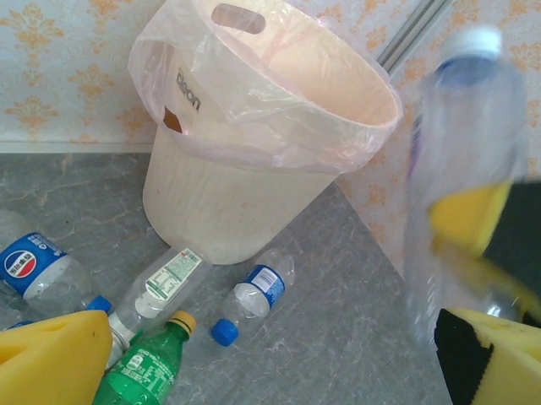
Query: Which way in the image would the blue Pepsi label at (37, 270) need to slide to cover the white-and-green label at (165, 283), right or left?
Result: Right.
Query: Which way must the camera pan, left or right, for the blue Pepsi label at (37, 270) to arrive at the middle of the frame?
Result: Left.
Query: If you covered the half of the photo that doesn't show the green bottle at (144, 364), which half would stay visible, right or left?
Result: Left.
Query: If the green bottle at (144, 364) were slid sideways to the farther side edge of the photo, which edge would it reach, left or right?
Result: Right.
